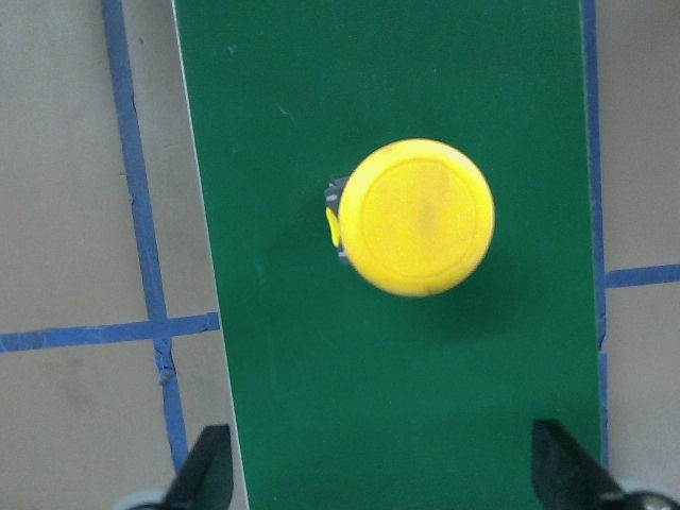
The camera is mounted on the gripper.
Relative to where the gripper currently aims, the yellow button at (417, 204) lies 9 millimetres to the right and 74 millimetres up.
